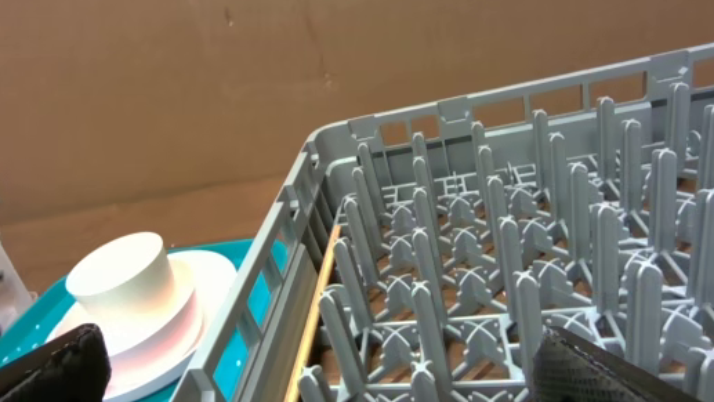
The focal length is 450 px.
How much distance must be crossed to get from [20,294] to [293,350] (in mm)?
376

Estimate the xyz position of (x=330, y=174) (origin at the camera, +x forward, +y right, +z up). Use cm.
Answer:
(48.2, -2.9, 2.8)

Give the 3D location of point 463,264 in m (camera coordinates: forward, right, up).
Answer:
(0.374, 0.085, -0.051)

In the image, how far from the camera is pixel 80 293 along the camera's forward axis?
316 millimetres

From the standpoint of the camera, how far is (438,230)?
41.9 cm

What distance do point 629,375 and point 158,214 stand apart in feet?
2.20

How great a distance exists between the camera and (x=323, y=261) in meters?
0.40

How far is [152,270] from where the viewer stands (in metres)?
0.33

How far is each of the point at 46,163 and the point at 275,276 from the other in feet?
2.04

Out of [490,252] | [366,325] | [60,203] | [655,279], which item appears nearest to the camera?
[655,279]

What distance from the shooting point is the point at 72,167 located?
70.6 cm

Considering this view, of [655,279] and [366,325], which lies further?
[366,325]

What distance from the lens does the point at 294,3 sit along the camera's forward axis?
535mm

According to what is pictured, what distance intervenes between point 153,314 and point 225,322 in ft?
0.42

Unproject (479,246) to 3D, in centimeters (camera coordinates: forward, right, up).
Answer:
(36.5, 9.6, -3.6)

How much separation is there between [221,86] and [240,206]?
0.551ft

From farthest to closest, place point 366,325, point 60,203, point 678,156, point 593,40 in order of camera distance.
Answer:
point 60,203 → point 593,40 → point 678,156 → point 366,325

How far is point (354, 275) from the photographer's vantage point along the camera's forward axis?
315 millimetres

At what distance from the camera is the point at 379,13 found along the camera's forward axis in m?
0.53

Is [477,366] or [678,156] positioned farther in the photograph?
[678,156]

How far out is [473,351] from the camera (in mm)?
288

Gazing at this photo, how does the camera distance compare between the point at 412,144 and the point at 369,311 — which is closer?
the point at 369,311

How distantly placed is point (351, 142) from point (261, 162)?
216 millimetres
